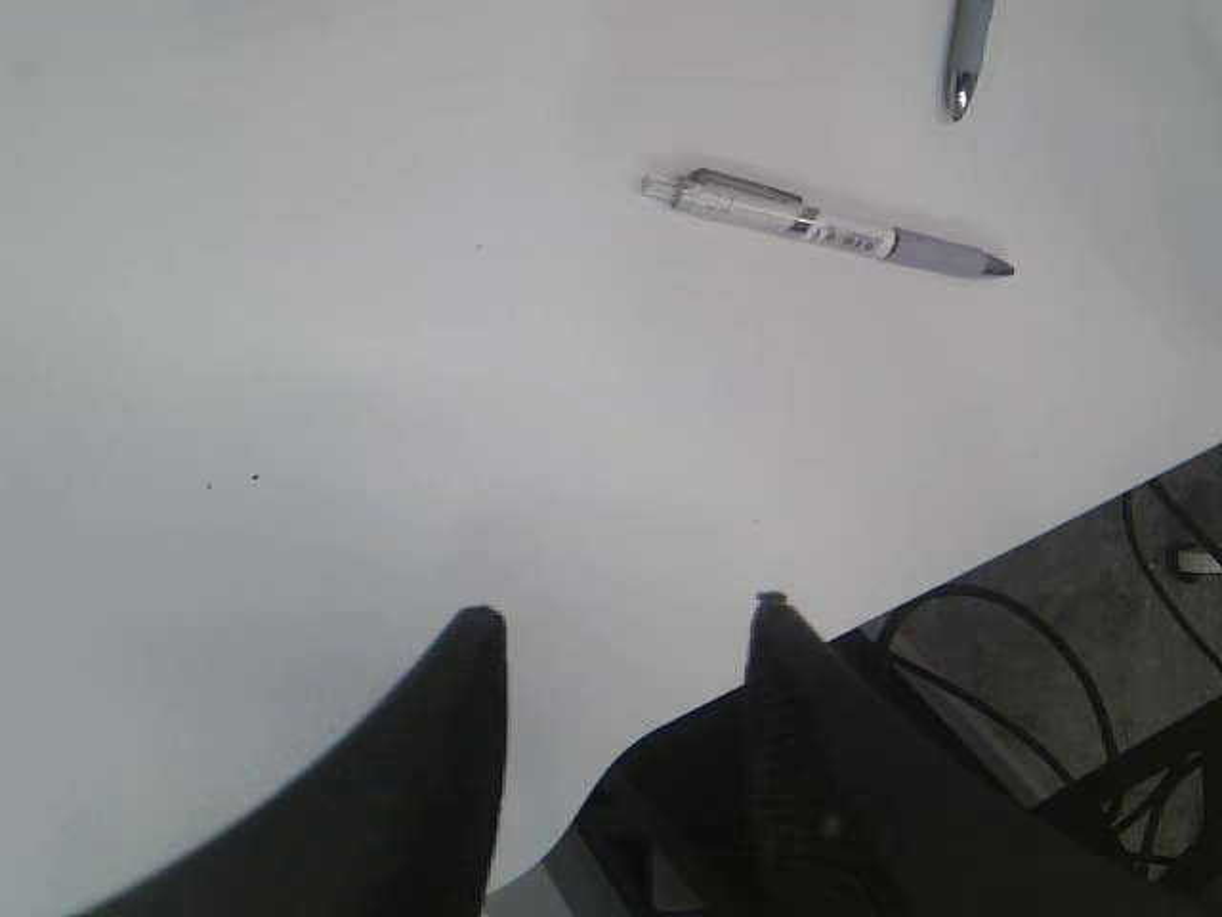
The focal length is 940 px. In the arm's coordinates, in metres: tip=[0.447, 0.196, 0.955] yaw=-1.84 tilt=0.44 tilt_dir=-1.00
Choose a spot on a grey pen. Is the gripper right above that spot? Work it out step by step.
Grey pen: at (715, 195)
Going straight down, the gripper lands at: (445, 498)
Gap right in the picture ≈ 0.088 m
Gap up in the picture ≈ 0.101 m
Picture right, in the arm's axes = (cos(yaw), sin(yaw)) = (cos(-1.84), sin(-1.84)) = (-0.266, -0.964)
Picture up, in the arm's axes = (-sin(yaw), cos(yaw)) = (0.964, -0.266)
Move = gap right × picture right + gap up × picture up = 0.088 × (-0.266, -0.964) + 0.101 × (0.964, -0.266) = (0.074, -0.112) m
Target = tip + move = (0.447, 0.196) + (0.074, -0.112) = (0.521, 0.084) m
Length of the move = √(0.074² + (-0.112)²) = 0.134 m
Lined up (within 0.02 m)? 0.134 ≥ 0.02, so no
